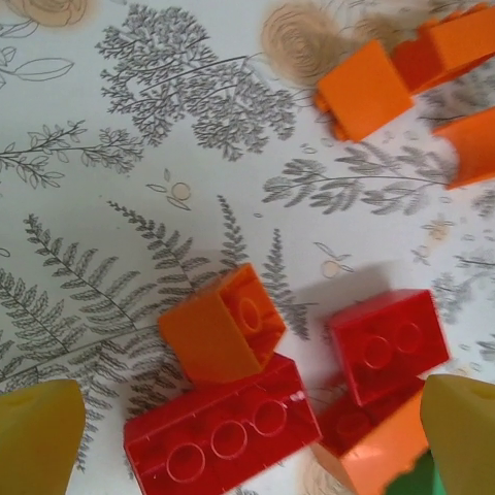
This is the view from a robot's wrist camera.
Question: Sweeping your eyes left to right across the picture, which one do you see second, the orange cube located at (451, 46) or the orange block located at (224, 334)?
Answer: the orange cube

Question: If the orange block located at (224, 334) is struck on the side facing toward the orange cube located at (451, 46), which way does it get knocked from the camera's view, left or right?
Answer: left

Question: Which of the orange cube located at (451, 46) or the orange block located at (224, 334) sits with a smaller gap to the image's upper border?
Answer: the orange cube

